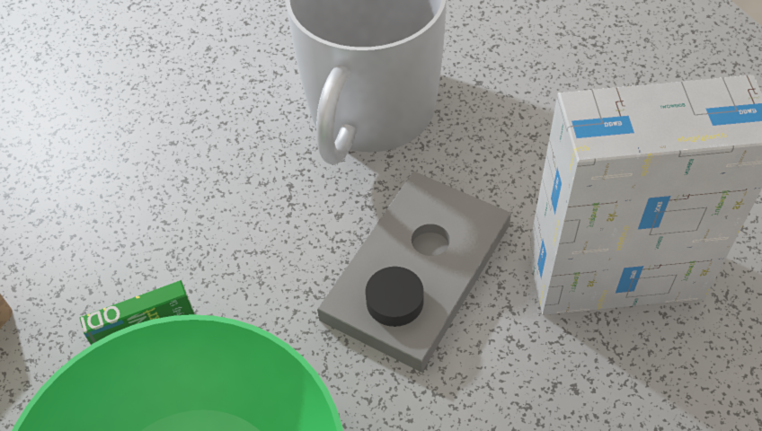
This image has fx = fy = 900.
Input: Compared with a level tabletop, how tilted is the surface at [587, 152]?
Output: 0°
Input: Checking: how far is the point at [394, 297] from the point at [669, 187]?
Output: 0.152 m
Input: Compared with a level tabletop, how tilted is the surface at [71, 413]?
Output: 58°
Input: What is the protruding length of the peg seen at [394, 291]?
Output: 0.011 m
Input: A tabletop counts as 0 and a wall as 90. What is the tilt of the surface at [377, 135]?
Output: 85°
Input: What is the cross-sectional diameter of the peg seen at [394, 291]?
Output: 0.031 m
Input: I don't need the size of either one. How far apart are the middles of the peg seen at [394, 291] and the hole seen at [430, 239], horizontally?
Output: 0.044 m
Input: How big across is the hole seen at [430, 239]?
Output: 0.022 m
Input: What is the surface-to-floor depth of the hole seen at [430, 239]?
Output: 0.009 m
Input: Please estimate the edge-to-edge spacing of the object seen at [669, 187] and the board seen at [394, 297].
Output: 0.018 m
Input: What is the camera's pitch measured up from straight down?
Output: 35°
